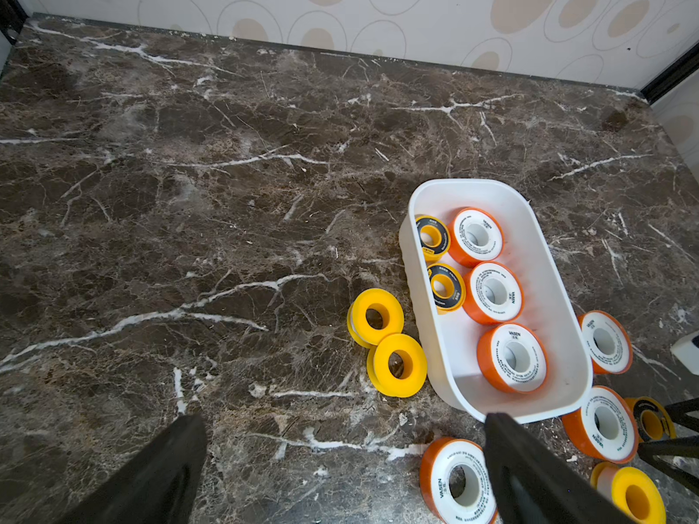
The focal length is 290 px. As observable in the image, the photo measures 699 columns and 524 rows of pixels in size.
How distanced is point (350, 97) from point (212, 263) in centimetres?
31.7

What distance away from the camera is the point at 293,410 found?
28.8cm

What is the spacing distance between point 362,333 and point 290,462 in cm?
12.9

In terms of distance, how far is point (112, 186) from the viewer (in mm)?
328

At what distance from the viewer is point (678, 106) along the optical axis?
65.9 centimetres

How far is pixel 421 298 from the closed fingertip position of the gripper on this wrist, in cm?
23.1

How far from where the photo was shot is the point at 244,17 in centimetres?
45.9

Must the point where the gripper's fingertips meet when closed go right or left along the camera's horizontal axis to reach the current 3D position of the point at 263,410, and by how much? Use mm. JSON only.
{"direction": "left", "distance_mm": 81}

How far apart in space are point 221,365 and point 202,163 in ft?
0.76

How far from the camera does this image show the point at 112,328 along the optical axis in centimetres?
27.9

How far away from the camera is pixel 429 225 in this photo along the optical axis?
1.236ft

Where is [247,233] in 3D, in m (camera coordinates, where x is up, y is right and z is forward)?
(0.031, -0.120, 0.342)

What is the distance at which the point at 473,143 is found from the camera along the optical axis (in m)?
0.48

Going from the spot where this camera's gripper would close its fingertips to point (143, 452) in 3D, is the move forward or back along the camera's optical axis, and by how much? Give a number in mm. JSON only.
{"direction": "back", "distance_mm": 20}

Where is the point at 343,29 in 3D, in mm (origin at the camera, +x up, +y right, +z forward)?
(368, -11, 496)

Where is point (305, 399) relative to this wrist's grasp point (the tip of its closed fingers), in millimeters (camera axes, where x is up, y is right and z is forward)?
(-79, -42, 198)

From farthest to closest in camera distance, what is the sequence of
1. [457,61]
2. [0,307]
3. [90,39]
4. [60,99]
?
[457,61] → [90,39] → [60,99] → [0,307]

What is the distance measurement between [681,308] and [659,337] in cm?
7.4

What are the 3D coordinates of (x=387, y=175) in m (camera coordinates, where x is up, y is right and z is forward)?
(0.115, 0.054, 0.420)

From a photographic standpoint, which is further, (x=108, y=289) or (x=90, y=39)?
(x=90, y=39)

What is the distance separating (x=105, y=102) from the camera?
363 millimetres

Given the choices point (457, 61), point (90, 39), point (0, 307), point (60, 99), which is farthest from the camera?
point (457, 61)

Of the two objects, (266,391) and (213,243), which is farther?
(213,243)

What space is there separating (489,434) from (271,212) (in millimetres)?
319

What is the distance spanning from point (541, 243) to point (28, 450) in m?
0.53

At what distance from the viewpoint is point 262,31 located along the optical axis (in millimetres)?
479

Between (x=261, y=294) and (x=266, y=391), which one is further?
(x=261, y=294)
